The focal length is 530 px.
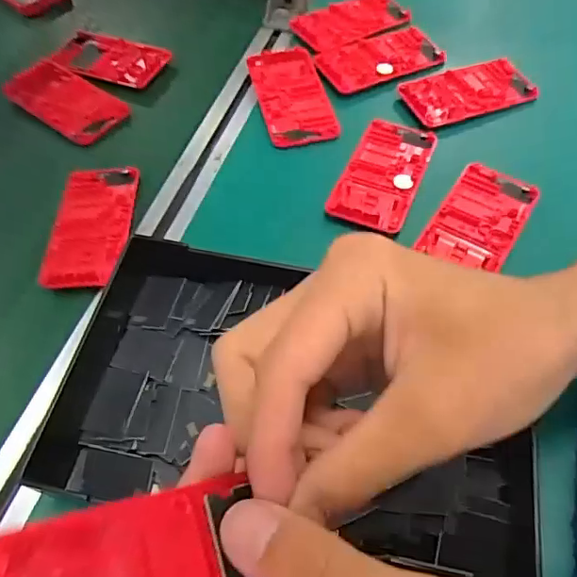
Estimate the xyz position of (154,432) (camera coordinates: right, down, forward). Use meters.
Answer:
(-0.077, 0.083, 0.306)

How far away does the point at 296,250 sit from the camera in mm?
682

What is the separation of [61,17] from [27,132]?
19.5 cm

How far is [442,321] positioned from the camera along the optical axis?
0.170 meters

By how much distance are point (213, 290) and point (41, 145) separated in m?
0.261

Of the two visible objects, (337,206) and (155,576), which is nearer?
(155,576)

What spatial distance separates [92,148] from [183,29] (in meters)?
0.272

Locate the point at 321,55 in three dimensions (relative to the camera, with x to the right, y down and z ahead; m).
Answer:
(0.031, -0.226, 0.513)

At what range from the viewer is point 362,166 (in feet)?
1.450

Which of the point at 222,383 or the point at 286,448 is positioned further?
the point at 222,383

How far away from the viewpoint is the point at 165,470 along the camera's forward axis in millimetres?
302

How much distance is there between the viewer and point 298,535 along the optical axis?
0.487 feet

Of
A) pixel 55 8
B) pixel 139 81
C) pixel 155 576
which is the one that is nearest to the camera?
pixel 155 576

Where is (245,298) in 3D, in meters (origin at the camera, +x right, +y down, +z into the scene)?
(-0.028, 0.006, 0.343)

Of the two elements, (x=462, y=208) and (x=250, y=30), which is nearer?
(x=462, y=208)

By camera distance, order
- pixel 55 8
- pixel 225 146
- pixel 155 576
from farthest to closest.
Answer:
1. pixel 55 8
2. pixel 225 146
3. pixel 155 576

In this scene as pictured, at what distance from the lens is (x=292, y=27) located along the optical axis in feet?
1.784

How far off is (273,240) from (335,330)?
51.9 cm

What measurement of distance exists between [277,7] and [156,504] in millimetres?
550

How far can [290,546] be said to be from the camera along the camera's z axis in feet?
0.476

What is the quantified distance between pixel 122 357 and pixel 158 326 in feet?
0.098

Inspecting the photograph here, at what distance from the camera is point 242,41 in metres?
0.691

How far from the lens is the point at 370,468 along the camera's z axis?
0.545 feet
